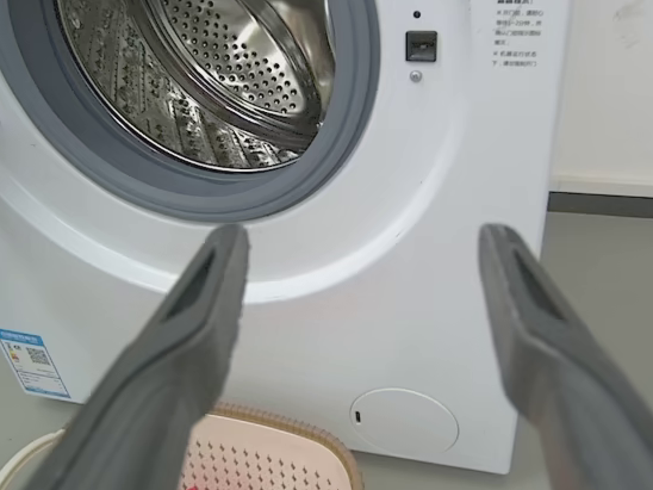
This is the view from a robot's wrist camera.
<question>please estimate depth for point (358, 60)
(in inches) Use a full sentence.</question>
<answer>In this image, the depth of point (358, 60) is roughly 16.9 in.</answer>
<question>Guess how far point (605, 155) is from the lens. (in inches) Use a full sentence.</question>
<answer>From the viewpoint of this photo, point (605, 155) is 39.5 in away.</answer>
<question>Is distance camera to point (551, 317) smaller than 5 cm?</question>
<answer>No.</answer>
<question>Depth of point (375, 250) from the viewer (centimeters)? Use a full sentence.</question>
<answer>The camera is separated from point (375, 250) by 50.8 cm.</answer>
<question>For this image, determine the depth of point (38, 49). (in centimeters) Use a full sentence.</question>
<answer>Point (38, 49) has a depth from the camera of 52.7 cm.</answer>
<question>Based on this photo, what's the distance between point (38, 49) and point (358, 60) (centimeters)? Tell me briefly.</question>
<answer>Straight-line distance, point (38, 49) to point (358, 60): 30.1 cm.</answer>
